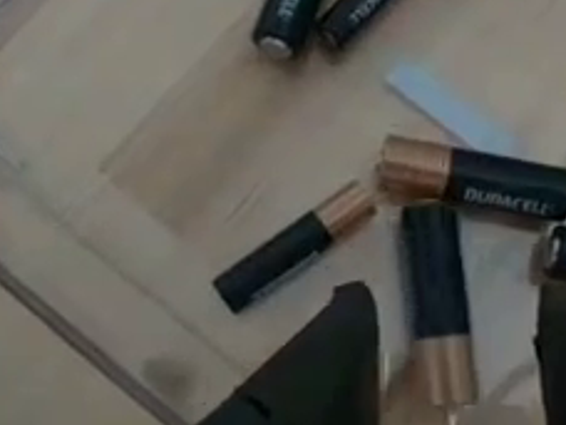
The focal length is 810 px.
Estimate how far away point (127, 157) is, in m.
0.212
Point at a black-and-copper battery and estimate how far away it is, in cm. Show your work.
Pixel: (318, 229)
Edges: (225, 298), (369, 193)
Size in pixels = √((369 - 225)² + (298 - 193)²) = 178 px
True size ≈ 4.5 cm
Depth = focal length · true size / size in pixels = 810 · 4.5 / 178 = 20.5 cm
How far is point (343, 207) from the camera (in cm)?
20.5
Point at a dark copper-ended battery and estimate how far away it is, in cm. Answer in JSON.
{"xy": [428, 172], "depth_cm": 20.1}
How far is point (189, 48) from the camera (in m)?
0.220
